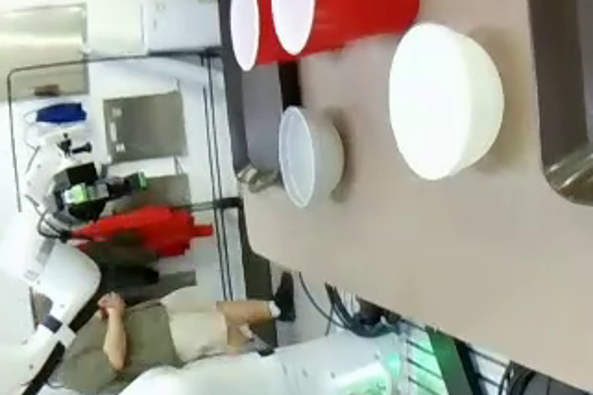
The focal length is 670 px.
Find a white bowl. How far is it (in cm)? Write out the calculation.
Location: (444, 80)
Edges: (447, 28), (447, 176)
Apparent size = 176 - 28 = 148 px
True size ≈ 10.4 cm
Depth = focal length * true size / apparent size = 670 * 10.4 / 148 = 47.1 cm
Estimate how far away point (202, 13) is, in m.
3.921
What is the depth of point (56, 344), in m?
1.131
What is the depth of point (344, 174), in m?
0.757
